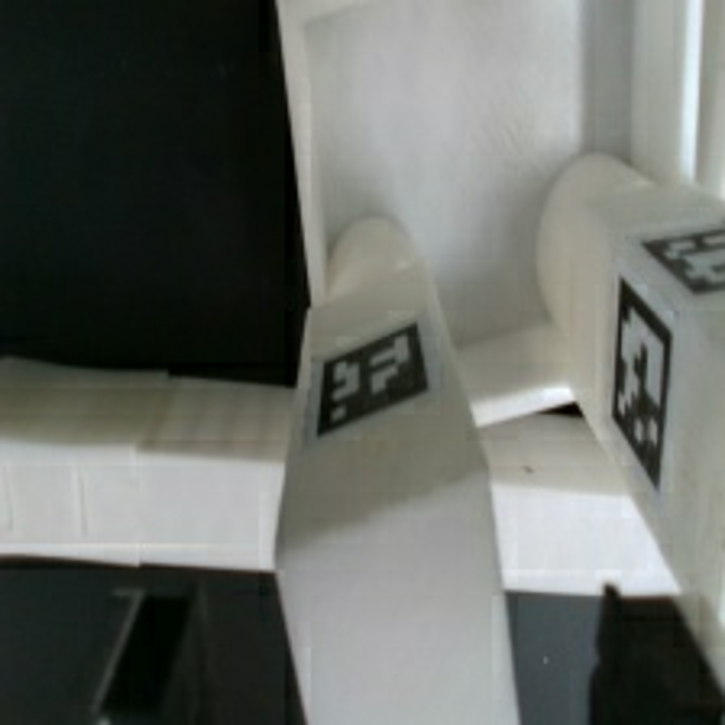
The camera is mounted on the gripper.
What's the distance to pixel (635, 147) from the camera position?
=> Looks like 154 mm.
Estimate the distance that separates pixel (496, 347) and pixel (127, 538).
=> Best guess: 114 mm.
Of pixel (496, 347) and pixel (590, 273), which has the smaller depth?
=> Pixel (590, 273), by the look of it.
Let me know whether pixel (127, 538) is farther from the camera than 330 mm. Yes or no?
=> No.
Guess how far pixel (59, 98) is from the lens.
=> I'd estimate 147 mm.
At what distance from the camera does pixel (11, 328) appear?
=> 160 mm, roughly.
Could you work out the distance between pixel (11, 328) and pixel (635, 147)?
=> My estimate is 194 mm.
